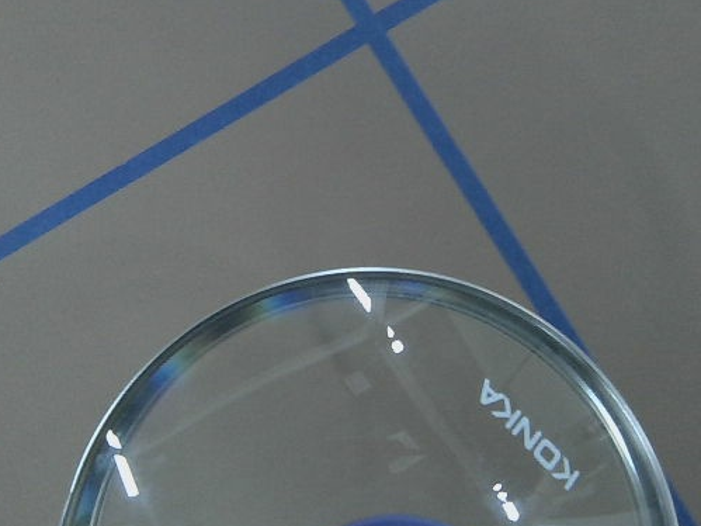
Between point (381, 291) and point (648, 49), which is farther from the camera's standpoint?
point (648, 49)

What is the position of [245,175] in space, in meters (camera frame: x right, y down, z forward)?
(-0.049, -0.041, 0.305)

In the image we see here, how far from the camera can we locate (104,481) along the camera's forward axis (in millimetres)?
213

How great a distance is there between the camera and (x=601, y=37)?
30.6cm

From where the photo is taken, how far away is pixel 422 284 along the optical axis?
225 mm

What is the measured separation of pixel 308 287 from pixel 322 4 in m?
0.155

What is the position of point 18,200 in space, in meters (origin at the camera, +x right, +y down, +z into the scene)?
(-0.157, -0.030, 0.307)

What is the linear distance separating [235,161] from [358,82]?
69 millimetres

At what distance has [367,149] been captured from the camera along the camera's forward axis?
305 mm

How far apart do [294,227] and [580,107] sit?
0.144 meters

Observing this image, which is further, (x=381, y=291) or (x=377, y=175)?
(x=377, y=175)

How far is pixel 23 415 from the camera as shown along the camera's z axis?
11.89 inches

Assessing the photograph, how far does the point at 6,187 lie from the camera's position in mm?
307

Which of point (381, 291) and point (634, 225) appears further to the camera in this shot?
point (634, 225)

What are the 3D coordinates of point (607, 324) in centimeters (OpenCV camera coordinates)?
(11.7, 2.8, 29.9)

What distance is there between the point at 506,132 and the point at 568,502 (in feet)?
0.538

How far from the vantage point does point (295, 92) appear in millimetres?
307

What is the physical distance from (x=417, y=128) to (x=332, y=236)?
6.4 centimetres

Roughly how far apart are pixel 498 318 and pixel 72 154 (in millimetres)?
212

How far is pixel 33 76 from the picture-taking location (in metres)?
0.309

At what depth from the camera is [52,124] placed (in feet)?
1.011
